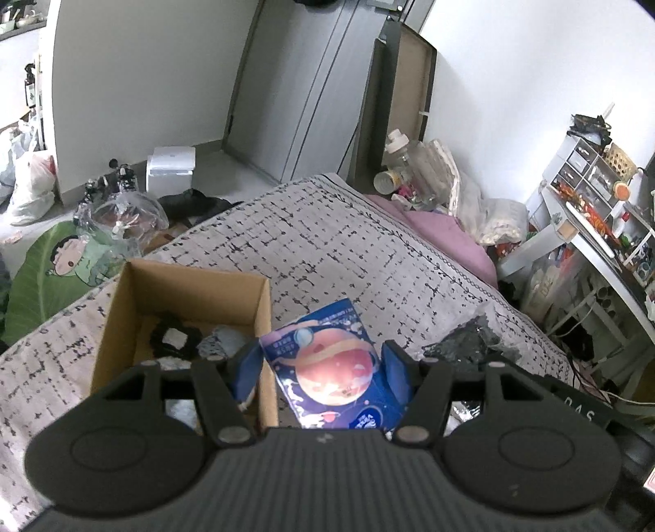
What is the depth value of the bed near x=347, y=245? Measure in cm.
Roughly 52.9 centimeters from the viewpoint.
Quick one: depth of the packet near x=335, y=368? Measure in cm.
Approximately 13.3 centimeters.
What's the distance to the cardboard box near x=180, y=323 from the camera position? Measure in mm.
It's roughly 322 millimeters from the lens.
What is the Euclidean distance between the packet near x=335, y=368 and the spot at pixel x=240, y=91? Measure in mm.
Estimated: 1579 millimeters.
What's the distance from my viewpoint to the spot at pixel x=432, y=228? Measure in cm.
The camera is 67.4 centimeters from the spot at pixel x=432, y=228.
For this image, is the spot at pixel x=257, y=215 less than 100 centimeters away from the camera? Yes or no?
yes
